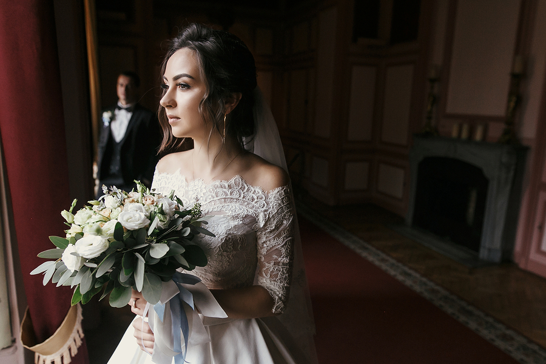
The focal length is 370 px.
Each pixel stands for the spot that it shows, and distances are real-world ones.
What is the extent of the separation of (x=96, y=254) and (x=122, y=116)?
9.21 feet

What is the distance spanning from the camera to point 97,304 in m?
2.58

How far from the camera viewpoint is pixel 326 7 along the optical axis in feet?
20.2

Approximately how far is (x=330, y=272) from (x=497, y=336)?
4.97 feet

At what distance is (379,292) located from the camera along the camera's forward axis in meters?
3.41

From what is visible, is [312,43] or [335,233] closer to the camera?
[335,233]

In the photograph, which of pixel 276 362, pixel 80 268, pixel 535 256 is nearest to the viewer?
pixel 80 268

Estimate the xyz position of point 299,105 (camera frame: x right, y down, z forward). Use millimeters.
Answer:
(533, -1550, 7551)

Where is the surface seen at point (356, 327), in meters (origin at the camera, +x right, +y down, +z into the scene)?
(0.64, 1.11, 2.86)

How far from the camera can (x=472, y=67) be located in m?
4.55

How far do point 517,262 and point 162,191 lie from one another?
13.7 ft

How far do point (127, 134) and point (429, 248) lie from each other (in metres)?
3.62

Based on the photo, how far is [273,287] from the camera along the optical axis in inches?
48.8

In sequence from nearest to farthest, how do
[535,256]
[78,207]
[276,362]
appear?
1. [276,362]
2. [78,207]
3. [535,256]

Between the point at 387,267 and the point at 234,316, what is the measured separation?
3089 mm

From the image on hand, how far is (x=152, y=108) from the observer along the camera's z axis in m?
5.51

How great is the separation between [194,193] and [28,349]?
105 centimetres

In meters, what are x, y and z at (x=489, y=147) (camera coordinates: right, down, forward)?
(2.38, -0.38, 4.11)

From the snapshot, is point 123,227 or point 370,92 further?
point 370,92

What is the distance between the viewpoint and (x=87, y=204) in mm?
2158

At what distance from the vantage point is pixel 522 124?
4016 millimetres

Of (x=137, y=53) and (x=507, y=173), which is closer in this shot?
(x=507, y=173)

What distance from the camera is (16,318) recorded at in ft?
5.10
